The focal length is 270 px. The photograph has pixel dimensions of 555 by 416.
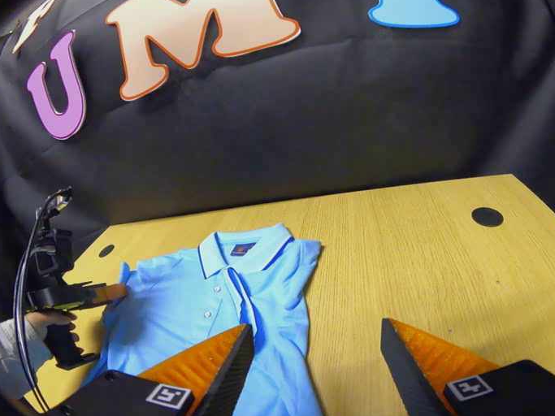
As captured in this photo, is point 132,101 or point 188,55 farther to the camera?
point 132,101

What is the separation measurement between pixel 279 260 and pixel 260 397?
0.236m

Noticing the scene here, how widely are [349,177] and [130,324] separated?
1.643ft

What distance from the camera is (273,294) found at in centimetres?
32.1

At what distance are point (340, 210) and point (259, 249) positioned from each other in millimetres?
165

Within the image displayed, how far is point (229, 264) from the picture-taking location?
0.414 metres

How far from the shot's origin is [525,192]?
323 millimetres

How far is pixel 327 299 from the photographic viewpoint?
11.70 inches

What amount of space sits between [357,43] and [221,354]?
465mm

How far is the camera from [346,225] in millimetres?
418

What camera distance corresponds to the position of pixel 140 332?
12.39 inches

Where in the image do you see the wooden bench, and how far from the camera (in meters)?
(484, 283), 0.224 meters

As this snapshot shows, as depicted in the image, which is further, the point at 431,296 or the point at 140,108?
the point at 140,108

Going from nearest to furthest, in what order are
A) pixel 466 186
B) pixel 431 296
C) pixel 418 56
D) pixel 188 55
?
pixel 431 296
pixel 418 56
pixel 188 55
pixel 466 186

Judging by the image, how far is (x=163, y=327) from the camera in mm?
318

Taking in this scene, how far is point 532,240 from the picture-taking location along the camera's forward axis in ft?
0.772

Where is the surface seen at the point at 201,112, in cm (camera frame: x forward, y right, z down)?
(43.4, -14.5, -19.7)

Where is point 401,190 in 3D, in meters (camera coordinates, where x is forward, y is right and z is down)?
(0.458, 0.235, -0.040)
